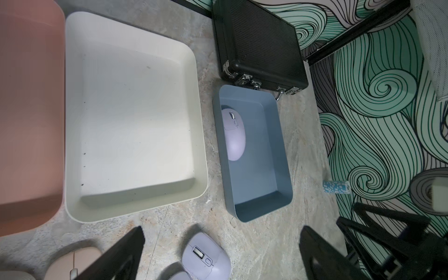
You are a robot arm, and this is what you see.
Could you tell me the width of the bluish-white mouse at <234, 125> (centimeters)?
4.6
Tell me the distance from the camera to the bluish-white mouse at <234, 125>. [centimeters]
33.1
